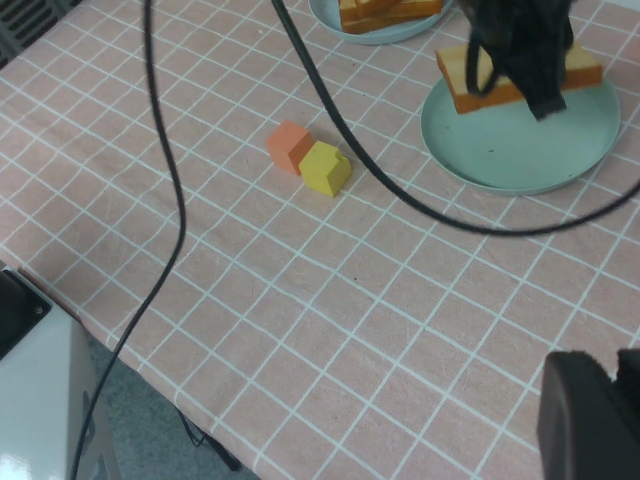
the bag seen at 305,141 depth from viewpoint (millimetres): not in frame
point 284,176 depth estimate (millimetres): 643
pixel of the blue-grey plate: 382,35
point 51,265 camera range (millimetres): 650
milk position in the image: not found
